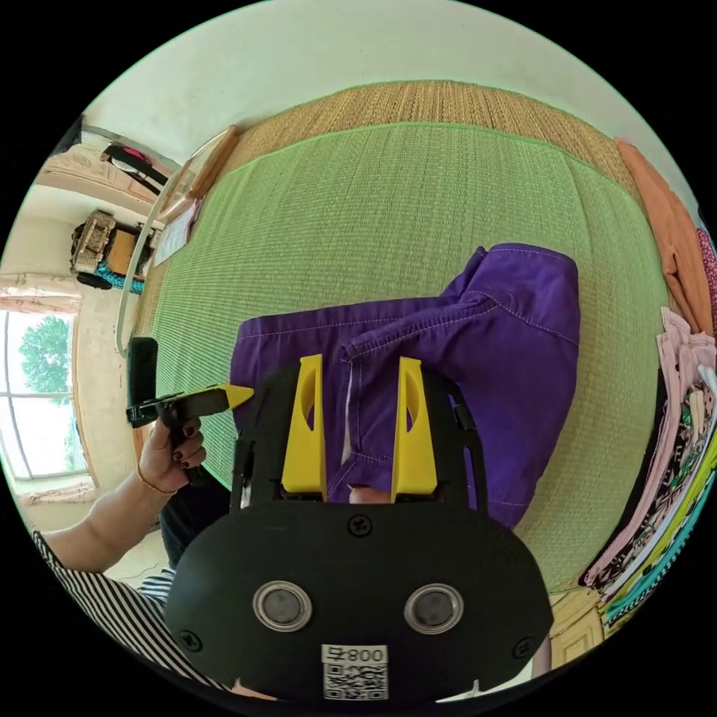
I need to know: is the spot at pixel (384,260) over 0.1m from the camera? (yes/no) Answer: Yes.
What's the 3D distance the spot at pixel (359,188) to the spot at pixel (384,260)? Round it. Answer: approx 0.14m
Depth to the spot at pixel (411,295), please. Round it. Answer: The depth is 0.22m.
Estimate how far from the lens the spot at pixel (223,333) is. Round it. Answer: That's 0.32m.
